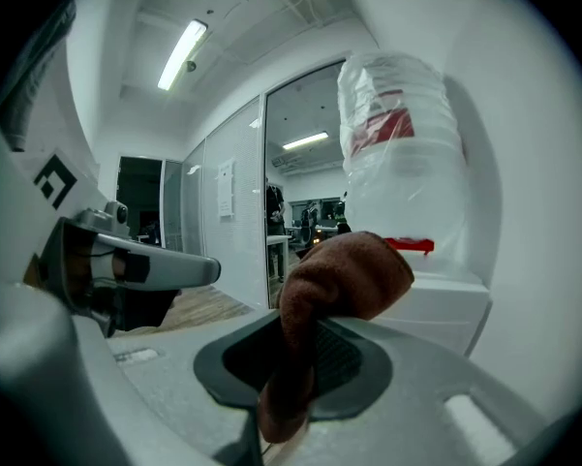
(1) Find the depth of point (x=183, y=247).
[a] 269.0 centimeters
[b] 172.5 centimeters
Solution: a
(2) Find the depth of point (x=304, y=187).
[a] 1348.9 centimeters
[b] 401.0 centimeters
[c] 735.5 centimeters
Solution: b
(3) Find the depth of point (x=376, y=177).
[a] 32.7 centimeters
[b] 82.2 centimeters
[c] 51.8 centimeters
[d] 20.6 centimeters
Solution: d
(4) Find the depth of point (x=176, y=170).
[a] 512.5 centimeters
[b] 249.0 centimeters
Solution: b
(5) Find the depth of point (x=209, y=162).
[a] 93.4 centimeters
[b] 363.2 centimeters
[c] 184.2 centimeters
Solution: c
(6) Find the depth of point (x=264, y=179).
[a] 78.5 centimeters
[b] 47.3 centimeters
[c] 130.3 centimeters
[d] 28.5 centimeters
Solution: c
